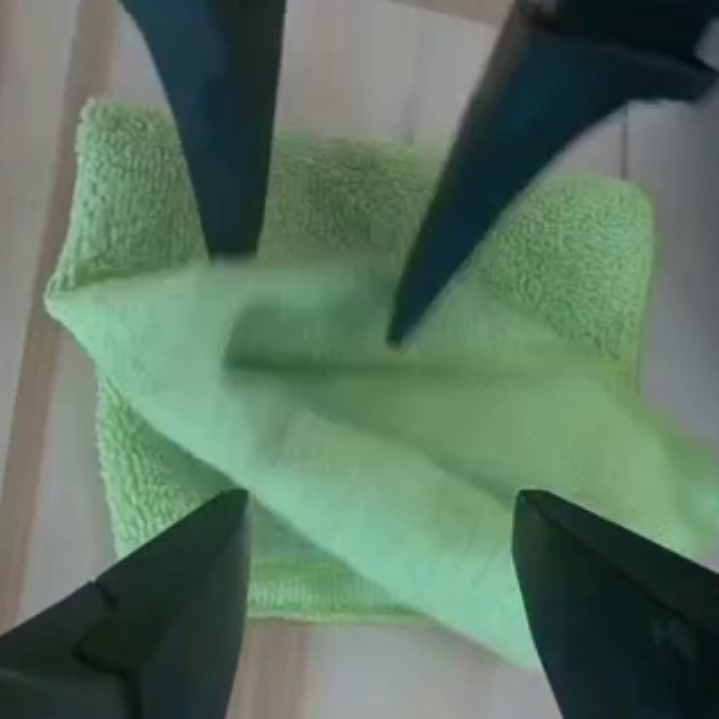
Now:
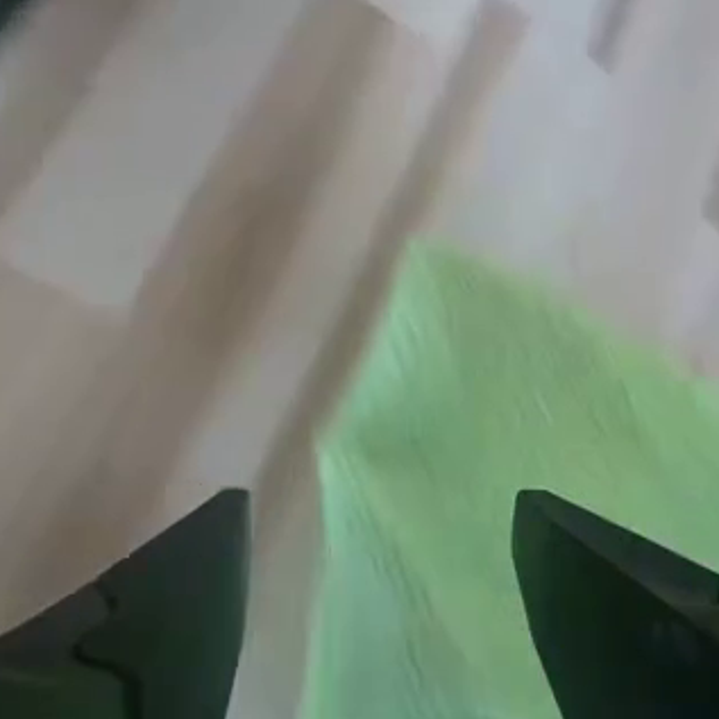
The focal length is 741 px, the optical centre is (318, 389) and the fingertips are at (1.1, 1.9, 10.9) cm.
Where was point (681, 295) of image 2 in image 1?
[377, 75]
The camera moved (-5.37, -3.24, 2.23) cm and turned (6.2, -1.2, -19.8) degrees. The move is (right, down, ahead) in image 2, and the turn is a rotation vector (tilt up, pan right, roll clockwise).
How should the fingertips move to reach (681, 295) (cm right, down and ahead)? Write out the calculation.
In image 1: (377, 75)
Lens distortion: small
Corrected for the turn = (377, 75) rotated by (-6.2, 1.2, 19.8) degrees = (476, 203)
Disparity in x = 476 − 681 = -205 px
Pixels from centre = 476 − 318 = 158 px
Depth = (focal length × move right − pixels from centre × move ahead) / disparity = (741 × (-5.37) − 158 × 2.23) / (-205) = (-3979.17 − 352.34) / (-205) = -4331.51 / (-205) = 21.1 cm
Right of the camera = (x − centre x) × depth / focal length = (681 − 318) × 21.1 / 741 = 10.3 cm
Down from the camera = (y − centre y) × depth / focal length = (295 − 389) × 21.1 / 741 = -2.7 cm
From the fingertips = (right, down, depth) − fingertips = (10.3, -2.7, 21.1) − (1.1, 1.9, 10.9) = (9.2, -4.6, 10.2) cm
Between the fingers? no
